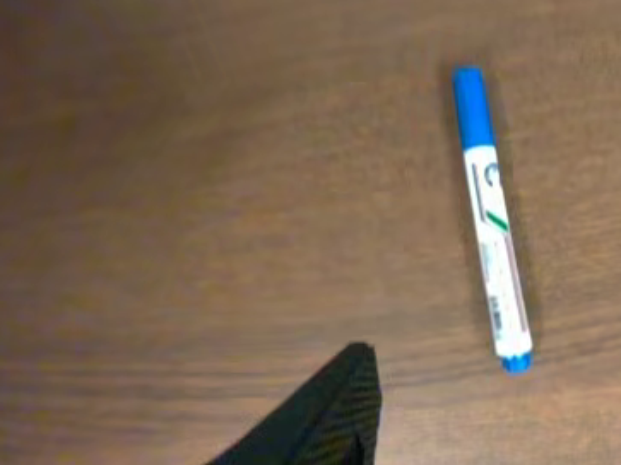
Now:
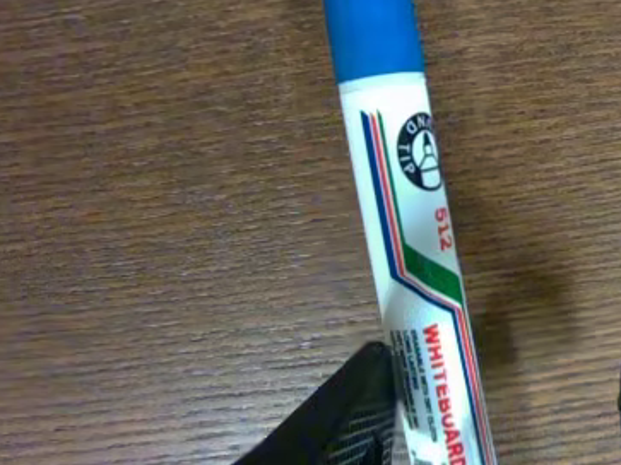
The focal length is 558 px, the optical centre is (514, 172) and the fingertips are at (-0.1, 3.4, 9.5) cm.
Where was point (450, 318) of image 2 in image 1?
[503, 238]
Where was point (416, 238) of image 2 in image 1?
[492, 205]
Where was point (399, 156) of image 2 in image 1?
[484, 177]
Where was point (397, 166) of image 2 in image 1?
[485, 180]
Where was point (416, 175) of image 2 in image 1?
[490, 183]
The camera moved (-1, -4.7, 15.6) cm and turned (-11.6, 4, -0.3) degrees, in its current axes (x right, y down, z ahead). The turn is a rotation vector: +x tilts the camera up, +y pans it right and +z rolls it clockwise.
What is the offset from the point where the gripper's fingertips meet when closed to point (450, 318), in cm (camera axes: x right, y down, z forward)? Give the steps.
In image 1: (503, 238)
Lens distortion: small
With the camera's turn undone = (503, 238) rotated by (11.6, -4, 0.3) degrees = (464, 124)
Disparity in y = 124 - 318 = -194 px
Pixels from centre = 124 - 172 = -48 px
Depth = (focal length * move down - pixels from centre * move ahead) / disparity = (558 * (-4.7) - (-48) * 15.6) / (-194) = (-2622.6 - (-748.8)) / (-194) = -1873.8 / (-194) = 9.7 cm
Right of the camera = (x - centre x) * depth / focal length = (450 - 514) * 9.7 / 558 = -1.1 cm
Down from the camera = (y - centre y) * depth / focal length = (318 - 172) * 9.7 / 558 = 2.5 cm
From the fingertips = (right, down, depth) - fingertips = (-1.1, 2.5, 9.7) - (-0.1, 3.4, 9.5) = (-1.0, -0.9, 0.2) cm
Between the fingers? yes
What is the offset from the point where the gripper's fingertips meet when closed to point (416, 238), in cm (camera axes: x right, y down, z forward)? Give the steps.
In image 1: (492, 205)
Lens distortion: small
With the camera's turn undone = (492, 205) rotated by (11.6, -4, 0.3) degrees = (452, 91)
Disparity in y = 91 - 238 = -147 px
Pixels from centre = 91 - 172 = -81 px
Depth = (focal length * move down - pixels from centre * move ahead) / disparity = (558 * (-4.7) - (-81) * 15.6) / (-147) = (-2622.6 - (-1263.6)) / (-147) = -1359 / (-147) = 9.2 cm
Right of the camera = (x - centre x) * depth / focal length = (416 - 514) * 9.2 / 558 = -1.6 cm
Down from the camera = (y - centre y) * depth / focal length = (238 - 172) * 9.2 / 558 = 1.1 cm
From the fingertips = (right, down, depth) - fingertips = (-1.6, 1.1, 9.2) - (-0.1, 3.4, 9.5) = (-1.5, -2.3, -0.3) cm
Between the fingers? no
